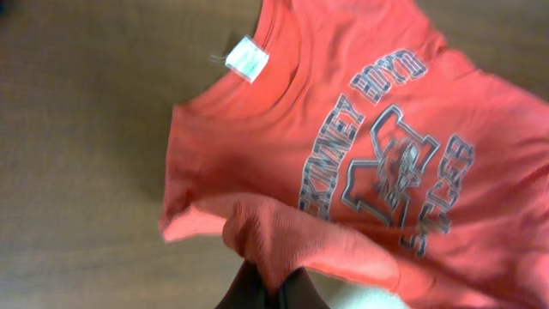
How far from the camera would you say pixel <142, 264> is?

Depth: 268 mm.

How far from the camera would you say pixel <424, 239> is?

Depth: 375 mm.

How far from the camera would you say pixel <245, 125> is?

Depth: 303 mm.

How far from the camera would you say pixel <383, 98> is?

Depth: 358 mm.

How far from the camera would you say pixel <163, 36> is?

Depth: 279 mm.

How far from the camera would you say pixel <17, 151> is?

Depth: 239 mm.

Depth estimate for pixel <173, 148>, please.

Approximately 280 mm.

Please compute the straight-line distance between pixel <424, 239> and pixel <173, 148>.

That's roughly 341 mm.

